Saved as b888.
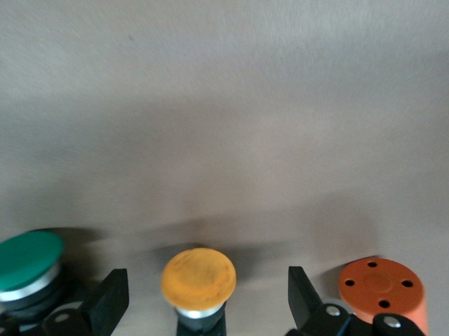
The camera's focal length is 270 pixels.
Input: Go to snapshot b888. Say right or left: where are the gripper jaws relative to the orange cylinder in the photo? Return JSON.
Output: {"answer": "left"}
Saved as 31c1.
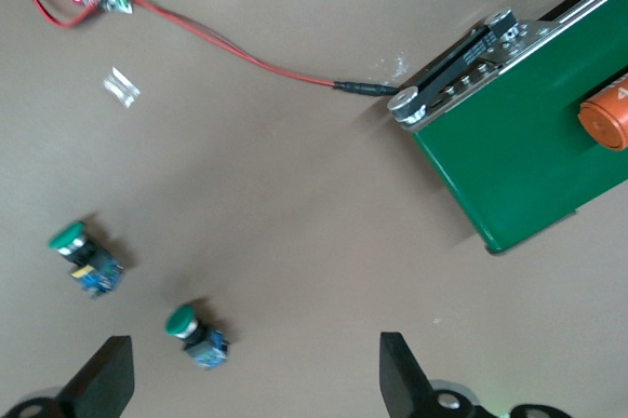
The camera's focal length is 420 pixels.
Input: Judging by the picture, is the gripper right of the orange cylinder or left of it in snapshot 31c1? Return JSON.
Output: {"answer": "left"}
